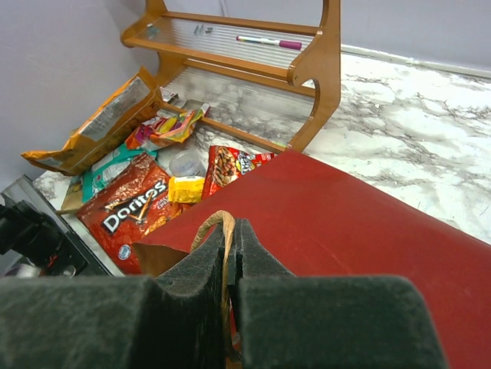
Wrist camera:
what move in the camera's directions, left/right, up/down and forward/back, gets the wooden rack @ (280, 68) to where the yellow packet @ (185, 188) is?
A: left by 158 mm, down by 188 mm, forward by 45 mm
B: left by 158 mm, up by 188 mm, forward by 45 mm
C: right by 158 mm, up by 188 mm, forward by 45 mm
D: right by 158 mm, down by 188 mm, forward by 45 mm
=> A: left by 158 mm, down by 188 mm, forward by 45 mm
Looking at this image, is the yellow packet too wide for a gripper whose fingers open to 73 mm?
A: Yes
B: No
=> B: No
